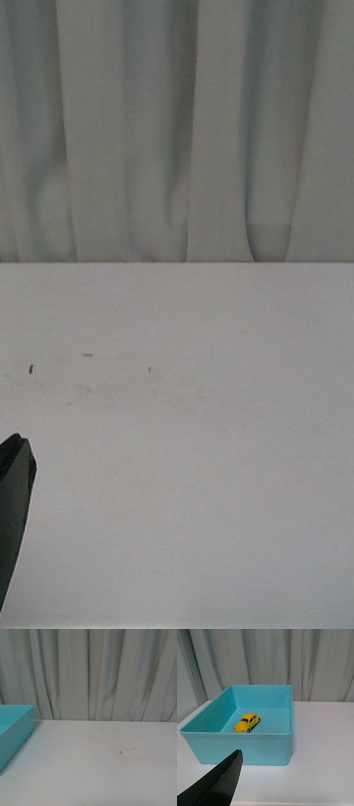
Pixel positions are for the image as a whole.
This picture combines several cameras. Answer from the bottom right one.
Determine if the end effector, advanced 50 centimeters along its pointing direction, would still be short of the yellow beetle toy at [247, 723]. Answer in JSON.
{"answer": false}

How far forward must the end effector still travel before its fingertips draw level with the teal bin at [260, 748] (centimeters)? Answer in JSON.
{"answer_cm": 17}

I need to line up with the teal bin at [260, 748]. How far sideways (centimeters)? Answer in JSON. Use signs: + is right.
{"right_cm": -6}

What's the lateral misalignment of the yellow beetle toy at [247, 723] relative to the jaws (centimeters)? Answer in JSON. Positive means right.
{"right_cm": -13}

